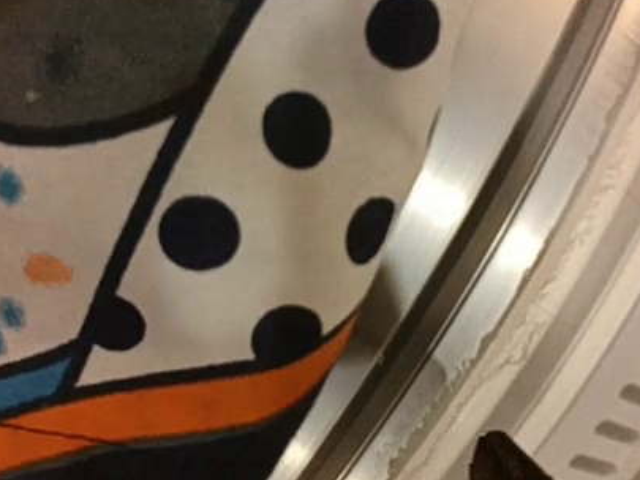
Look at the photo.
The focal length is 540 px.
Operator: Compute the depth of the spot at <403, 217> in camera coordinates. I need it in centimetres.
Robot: It's roughly 9.7 centimetres from the lens.
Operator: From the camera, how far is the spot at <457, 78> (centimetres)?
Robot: 9.1 centimetres.
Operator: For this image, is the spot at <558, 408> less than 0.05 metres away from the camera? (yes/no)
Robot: No.
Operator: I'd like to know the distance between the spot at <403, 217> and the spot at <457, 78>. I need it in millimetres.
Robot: Around 27 millimetres, point to point.
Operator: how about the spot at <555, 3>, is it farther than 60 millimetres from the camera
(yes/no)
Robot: Yes.
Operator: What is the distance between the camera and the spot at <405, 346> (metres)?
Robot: Maybe 0.104 metres.
